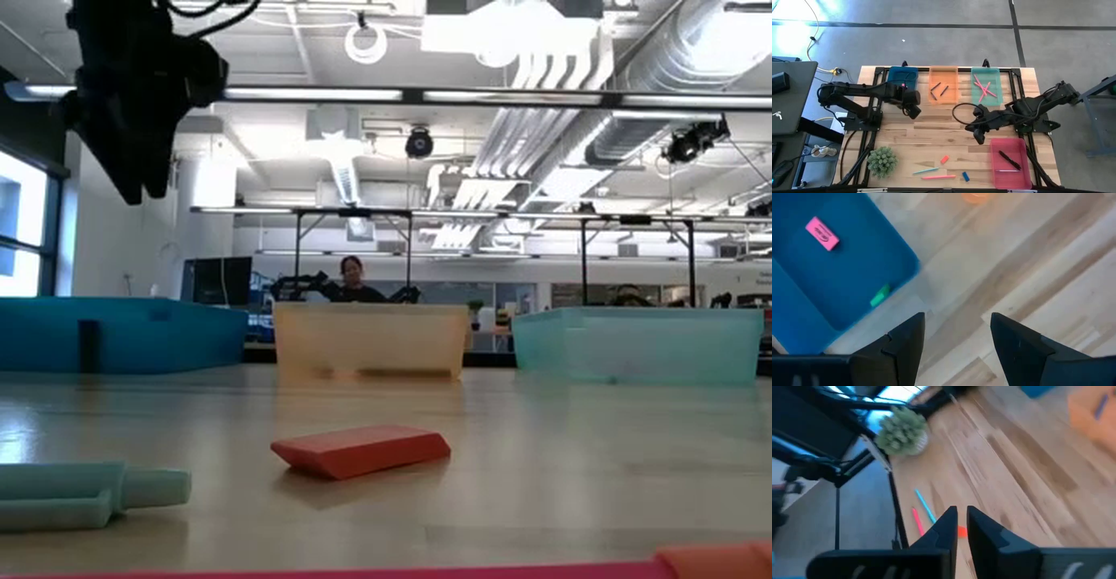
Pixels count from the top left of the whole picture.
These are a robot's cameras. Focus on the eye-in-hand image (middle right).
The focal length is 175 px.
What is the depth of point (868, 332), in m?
0.26
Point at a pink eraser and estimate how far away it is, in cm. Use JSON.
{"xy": [822, 234], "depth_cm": 23.9}
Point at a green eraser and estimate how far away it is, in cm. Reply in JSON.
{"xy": [880, 294], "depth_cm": 21.2}
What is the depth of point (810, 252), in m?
0.25
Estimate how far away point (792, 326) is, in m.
0.23
